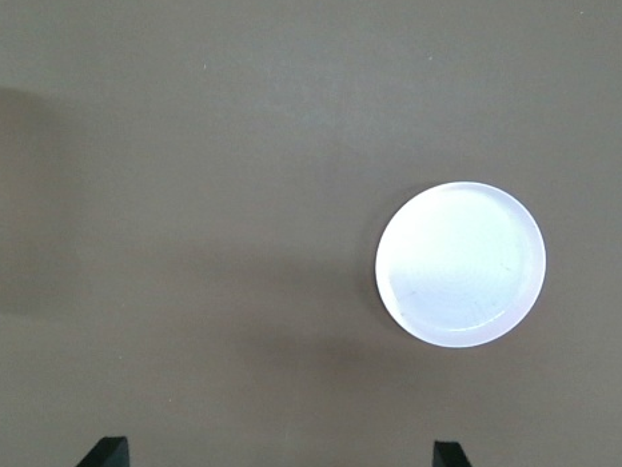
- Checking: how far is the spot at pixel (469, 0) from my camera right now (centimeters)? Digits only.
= 54.5
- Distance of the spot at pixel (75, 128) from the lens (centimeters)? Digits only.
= 57.9
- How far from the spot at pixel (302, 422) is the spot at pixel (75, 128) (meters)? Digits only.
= 0.426
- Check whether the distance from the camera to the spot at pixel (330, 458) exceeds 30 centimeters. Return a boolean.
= True
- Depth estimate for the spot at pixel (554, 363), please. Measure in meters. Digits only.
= 0.589
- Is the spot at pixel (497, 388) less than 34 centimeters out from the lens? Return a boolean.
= False
